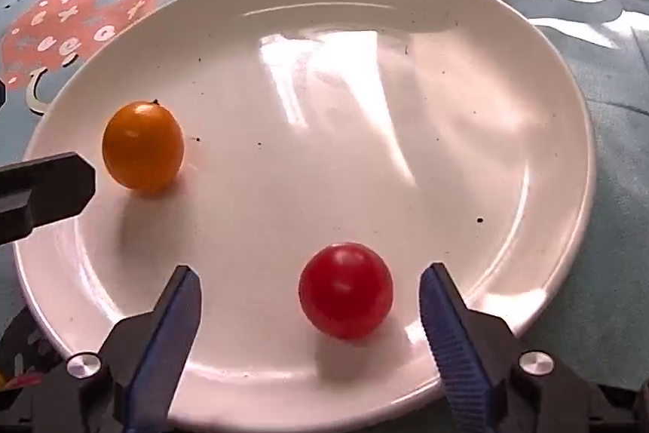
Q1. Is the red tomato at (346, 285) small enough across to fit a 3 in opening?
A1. yes

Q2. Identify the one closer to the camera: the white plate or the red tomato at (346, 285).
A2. The red tomato is closer to the camera.

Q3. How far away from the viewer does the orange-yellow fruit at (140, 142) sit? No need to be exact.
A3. That's 7 in.

